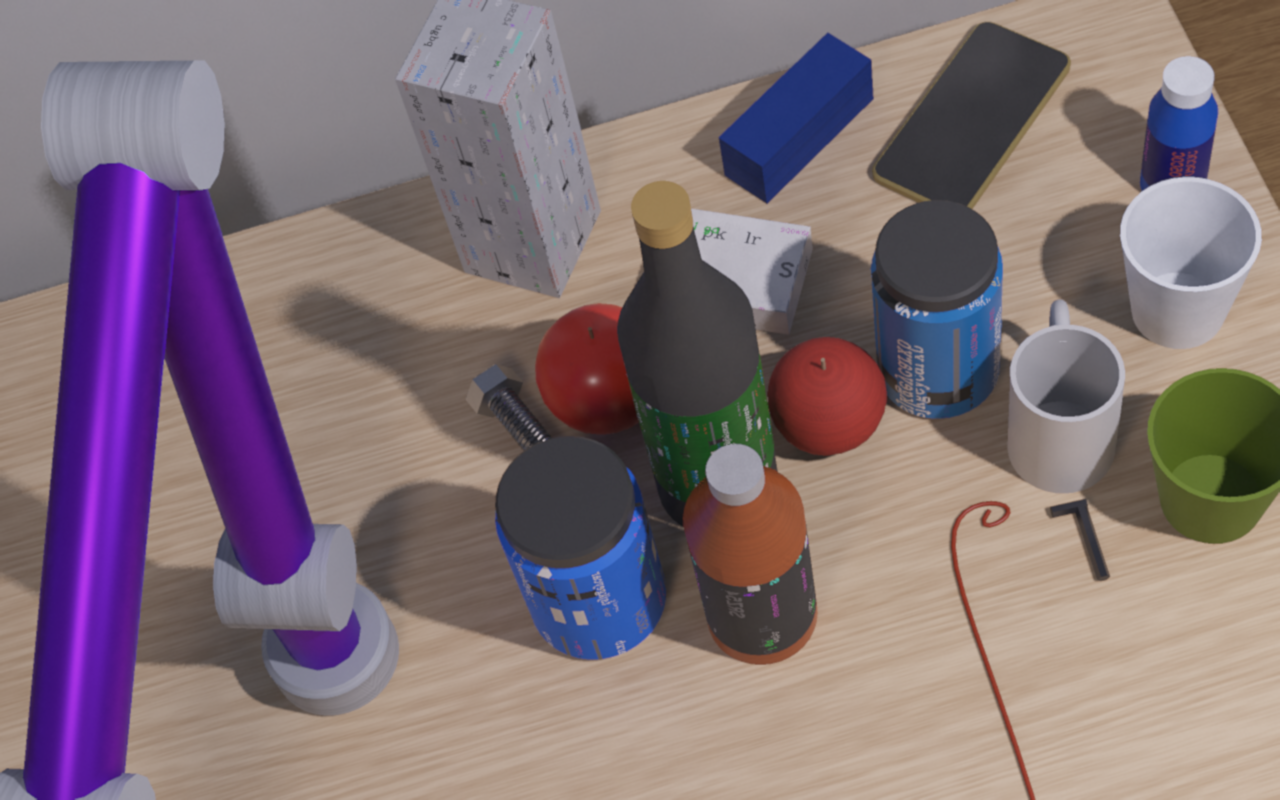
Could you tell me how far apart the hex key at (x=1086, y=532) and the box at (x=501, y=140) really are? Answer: Around 0.42 metres
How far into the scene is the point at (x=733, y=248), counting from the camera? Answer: Around 1.40 metres
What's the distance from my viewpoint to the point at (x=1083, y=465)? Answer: Around 1.28 metres
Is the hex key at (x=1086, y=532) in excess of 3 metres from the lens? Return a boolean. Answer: False
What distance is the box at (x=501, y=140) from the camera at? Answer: Around 1.28 metres
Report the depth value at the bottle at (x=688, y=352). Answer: Around 1.16 metres
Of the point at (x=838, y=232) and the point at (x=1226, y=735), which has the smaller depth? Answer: The point at (x=1226, y=735)
